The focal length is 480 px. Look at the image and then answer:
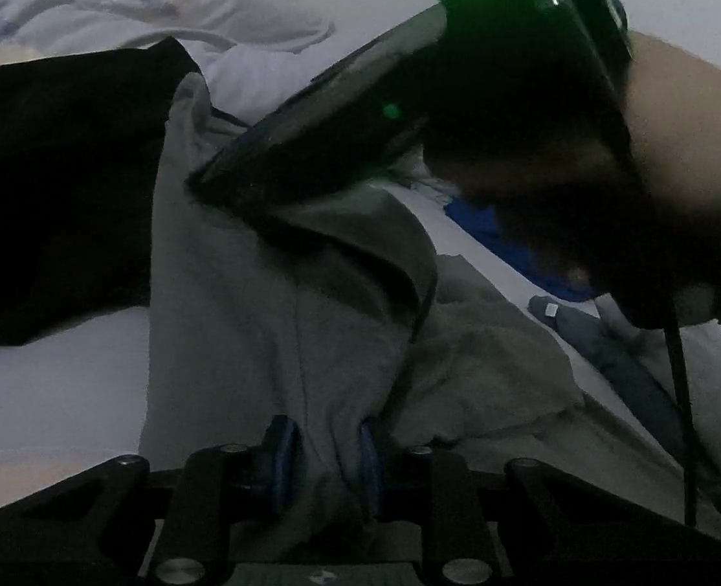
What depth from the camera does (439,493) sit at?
0.266 feet

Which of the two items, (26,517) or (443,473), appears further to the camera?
(443,473)

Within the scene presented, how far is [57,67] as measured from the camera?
0.303 metres

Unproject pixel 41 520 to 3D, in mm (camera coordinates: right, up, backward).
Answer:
(-53, -38, -61)

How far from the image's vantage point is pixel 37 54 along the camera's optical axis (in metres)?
0.369

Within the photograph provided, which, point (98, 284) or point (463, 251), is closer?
point (98, 284)

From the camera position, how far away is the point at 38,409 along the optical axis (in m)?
0.154

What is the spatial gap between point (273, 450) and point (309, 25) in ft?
2.886

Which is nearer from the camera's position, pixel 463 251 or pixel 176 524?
pixel 176 524

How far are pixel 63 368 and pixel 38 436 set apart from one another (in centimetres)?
4.3

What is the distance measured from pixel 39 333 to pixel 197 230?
96 millimetres

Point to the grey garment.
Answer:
[271,313]

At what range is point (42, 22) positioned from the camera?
1.250ft

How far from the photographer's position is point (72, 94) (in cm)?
28.0

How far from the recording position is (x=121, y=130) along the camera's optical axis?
10.67 inches

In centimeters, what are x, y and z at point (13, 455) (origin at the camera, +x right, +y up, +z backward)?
(-12.0, -5.6, -13.0)

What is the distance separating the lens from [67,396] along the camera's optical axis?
0.166 meters

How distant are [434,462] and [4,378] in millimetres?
171
